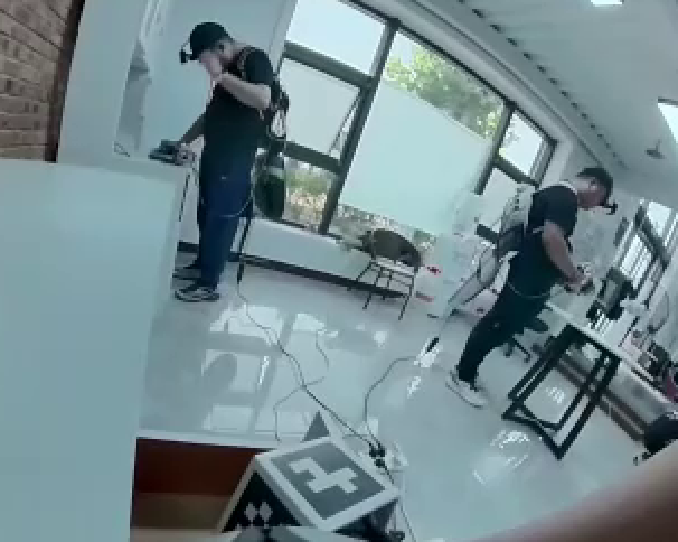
farther one between the point at column 417, row 393 and the point at column 195, row 99 = the point at column 195, row 99
the point at column 345, row 178 camera range = 357 cm
farther from viewpoint the point at column 381, row 131 vs the point at column 182, row 292 = the point at column 381, row 131
straight-line distance the point at column 345, row 178 to the point at column 347, row 182 = 6 cm
